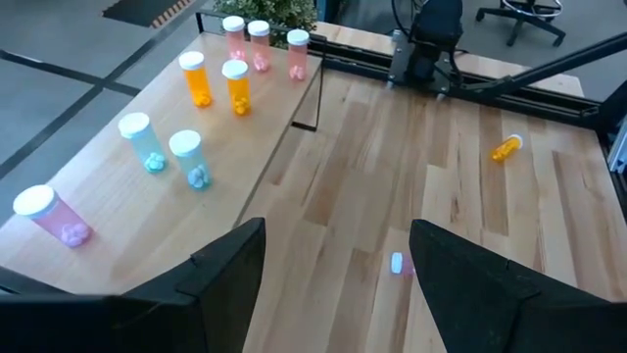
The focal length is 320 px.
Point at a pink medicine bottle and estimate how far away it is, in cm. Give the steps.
Position in the image: (297, 34)
Endpoints: (298, 29), (298, 79)
Apparent size = 79 - 29 = 50 px
True size ≈ 6.3 cm
Distance from the camera = focal length × true size / apparent size = 320 × 6.3 / 50 = 40.3 cm
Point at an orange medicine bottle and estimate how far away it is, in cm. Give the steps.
Position in the image: (510, 146)
Endpoints: (492, 158), (522, 137)
Apparent size = √((522 - 492)² + (158 - 137)²) = 37 px
True size ≈ 6.8 cm
Distance from the camera = focal length × true size / apparent size = 320 × 6.8 / 37 = 58.8 cm
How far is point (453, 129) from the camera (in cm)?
60.4
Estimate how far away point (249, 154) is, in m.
0.348
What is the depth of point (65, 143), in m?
1.601
